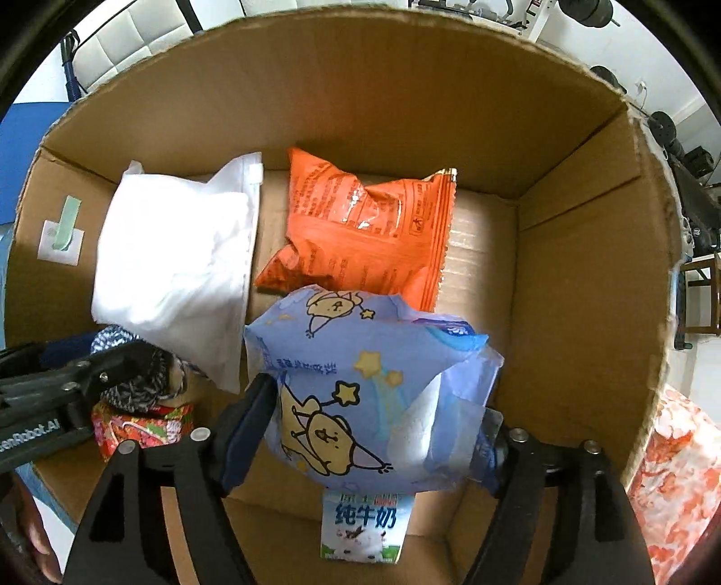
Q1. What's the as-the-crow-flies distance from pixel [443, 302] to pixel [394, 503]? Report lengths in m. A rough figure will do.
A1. Around 0.11 m.

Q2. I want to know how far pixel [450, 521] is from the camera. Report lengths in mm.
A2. Close to 150 mm.

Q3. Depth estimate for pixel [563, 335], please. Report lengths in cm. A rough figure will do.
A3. Looks like 10 cm.

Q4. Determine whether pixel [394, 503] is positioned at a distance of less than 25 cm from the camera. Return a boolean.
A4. True

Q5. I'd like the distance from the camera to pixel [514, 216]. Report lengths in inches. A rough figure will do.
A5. 6 in, roughly.

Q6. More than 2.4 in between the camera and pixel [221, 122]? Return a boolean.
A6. True

